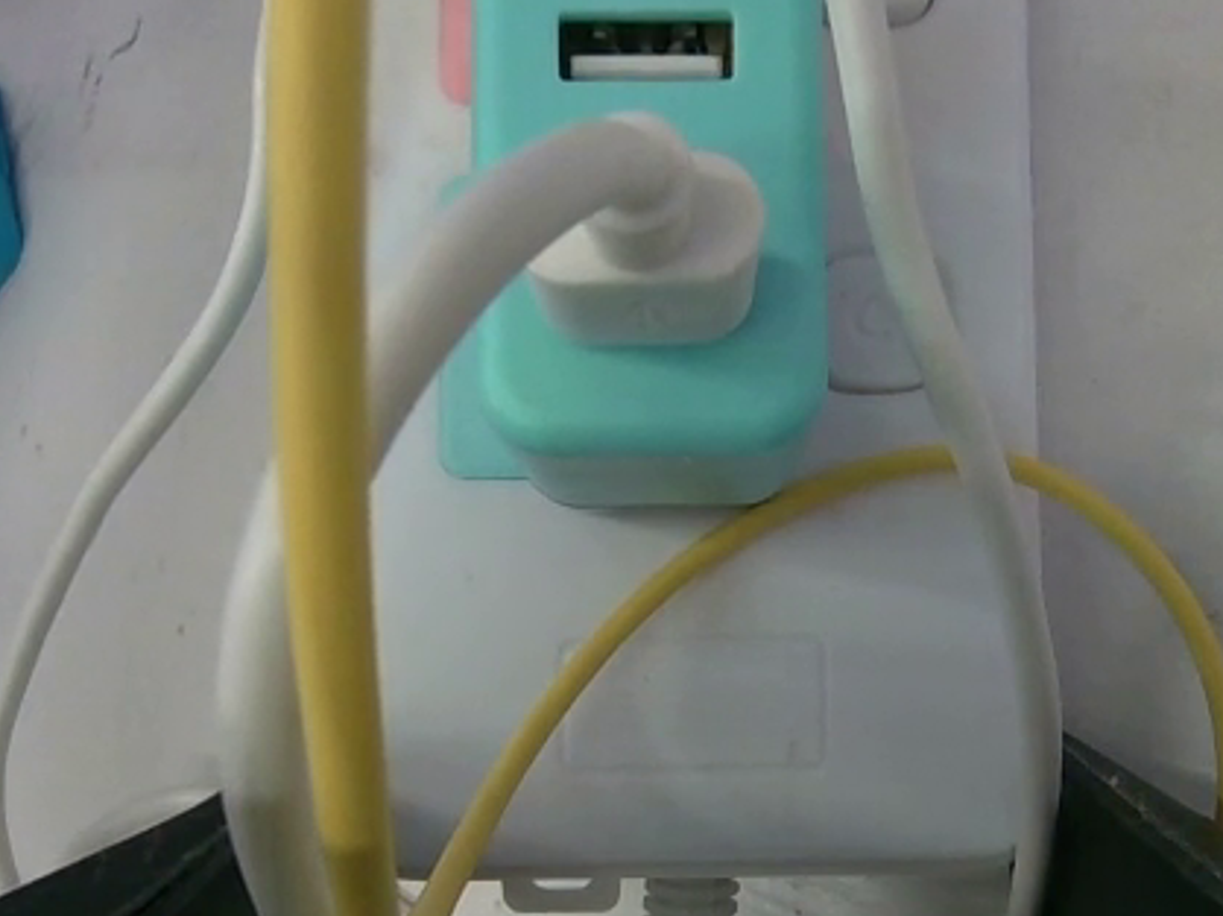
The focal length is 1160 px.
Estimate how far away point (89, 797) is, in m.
0.299
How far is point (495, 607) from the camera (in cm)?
11.8
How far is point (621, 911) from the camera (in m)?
0.191
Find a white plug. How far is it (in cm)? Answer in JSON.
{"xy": [650, 273], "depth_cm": 7.9}
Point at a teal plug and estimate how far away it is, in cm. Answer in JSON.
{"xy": [677, 13], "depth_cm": 8.9}
